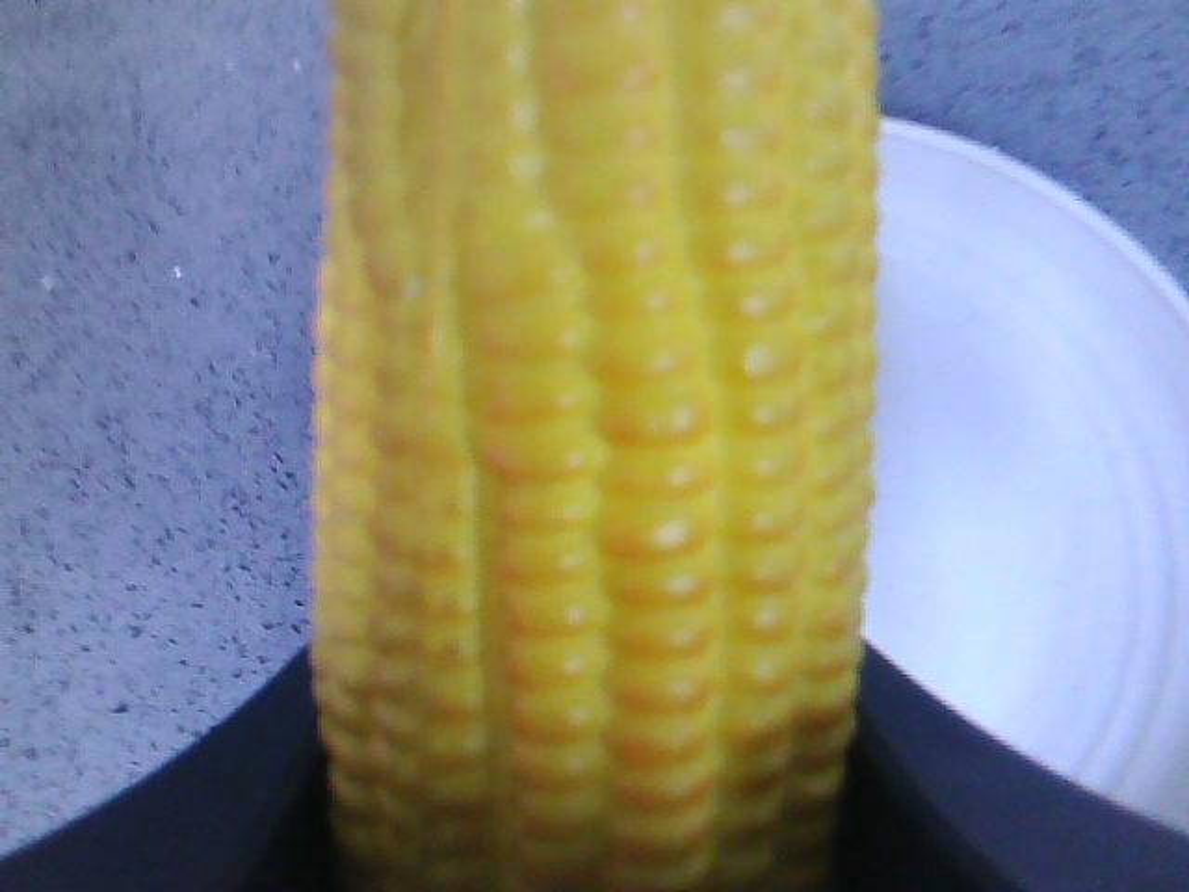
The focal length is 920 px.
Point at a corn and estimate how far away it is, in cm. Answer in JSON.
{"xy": [597, 357], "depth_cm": 6.9}
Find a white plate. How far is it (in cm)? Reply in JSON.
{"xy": [1030, 549], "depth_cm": 20.0}
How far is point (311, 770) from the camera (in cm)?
7.8
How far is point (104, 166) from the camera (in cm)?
25.8
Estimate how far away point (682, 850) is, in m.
0.074
